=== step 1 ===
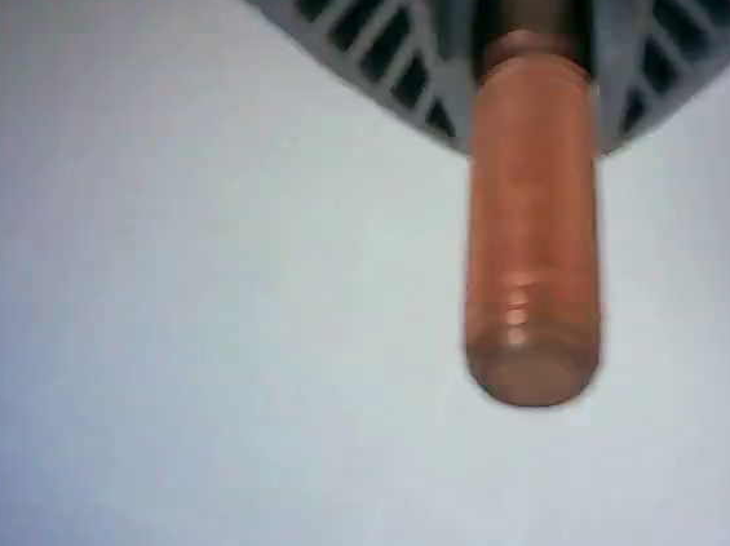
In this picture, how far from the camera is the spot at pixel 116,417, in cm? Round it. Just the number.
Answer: 24
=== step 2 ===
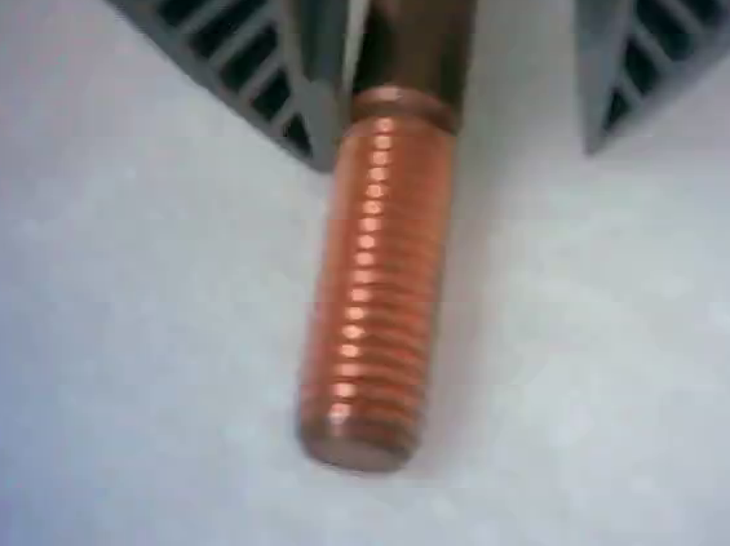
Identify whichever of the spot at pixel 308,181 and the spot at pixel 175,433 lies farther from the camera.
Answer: spot at pixel 175,433
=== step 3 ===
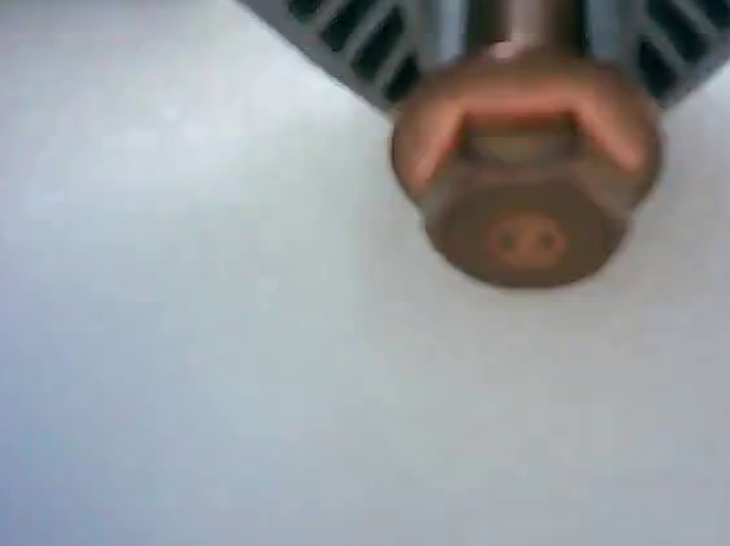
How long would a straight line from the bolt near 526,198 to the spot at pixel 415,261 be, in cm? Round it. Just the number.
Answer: 4
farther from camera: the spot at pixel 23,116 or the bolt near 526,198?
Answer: spot at pixel 23,116
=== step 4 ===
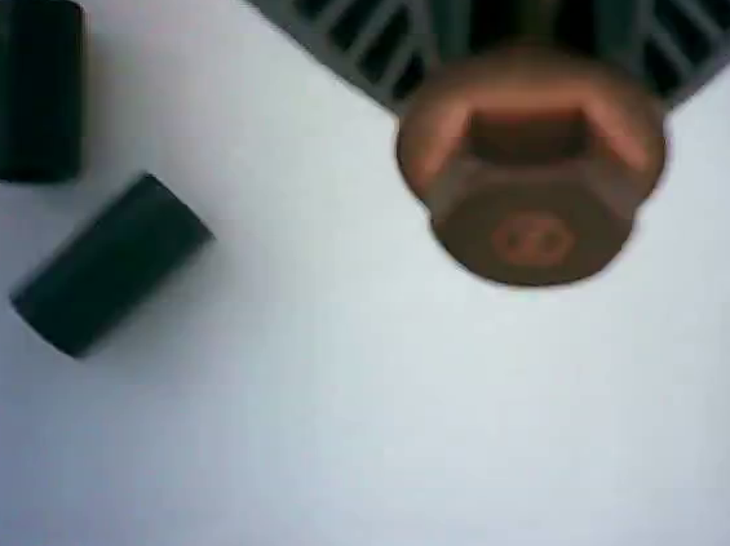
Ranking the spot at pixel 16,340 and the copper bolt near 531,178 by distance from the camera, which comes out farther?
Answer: spot at pixel 16,340
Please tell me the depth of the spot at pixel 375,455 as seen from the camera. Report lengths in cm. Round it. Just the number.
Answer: 27
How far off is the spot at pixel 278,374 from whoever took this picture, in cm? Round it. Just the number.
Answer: 26
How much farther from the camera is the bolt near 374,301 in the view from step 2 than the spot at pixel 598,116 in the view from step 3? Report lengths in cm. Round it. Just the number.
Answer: 3
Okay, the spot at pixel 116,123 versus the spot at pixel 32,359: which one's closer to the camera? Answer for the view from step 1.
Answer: spot at pixel 116,123
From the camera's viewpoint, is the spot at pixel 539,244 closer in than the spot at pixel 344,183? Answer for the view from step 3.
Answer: yes
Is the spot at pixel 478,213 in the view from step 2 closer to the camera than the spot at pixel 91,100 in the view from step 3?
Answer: no
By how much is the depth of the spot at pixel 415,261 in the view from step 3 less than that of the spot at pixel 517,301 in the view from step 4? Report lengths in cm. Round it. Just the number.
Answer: 14
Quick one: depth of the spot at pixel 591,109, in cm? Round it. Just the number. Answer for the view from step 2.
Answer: 10
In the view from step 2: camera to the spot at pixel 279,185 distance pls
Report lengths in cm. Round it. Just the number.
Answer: 11
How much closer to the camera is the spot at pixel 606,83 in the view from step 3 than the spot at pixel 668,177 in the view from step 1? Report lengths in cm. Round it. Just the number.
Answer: 13
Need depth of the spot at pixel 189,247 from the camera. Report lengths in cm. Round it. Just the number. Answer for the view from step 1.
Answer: 20
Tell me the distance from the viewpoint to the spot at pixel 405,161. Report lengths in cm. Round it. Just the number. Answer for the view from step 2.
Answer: 10
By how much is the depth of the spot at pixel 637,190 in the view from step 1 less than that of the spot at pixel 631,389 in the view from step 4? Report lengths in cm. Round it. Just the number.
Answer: 6
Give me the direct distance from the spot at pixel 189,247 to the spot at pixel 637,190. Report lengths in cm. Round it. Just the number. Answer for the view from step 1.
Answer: 15
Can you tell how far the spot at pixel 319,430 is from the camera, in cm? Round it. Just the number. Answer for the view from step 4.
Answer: 26
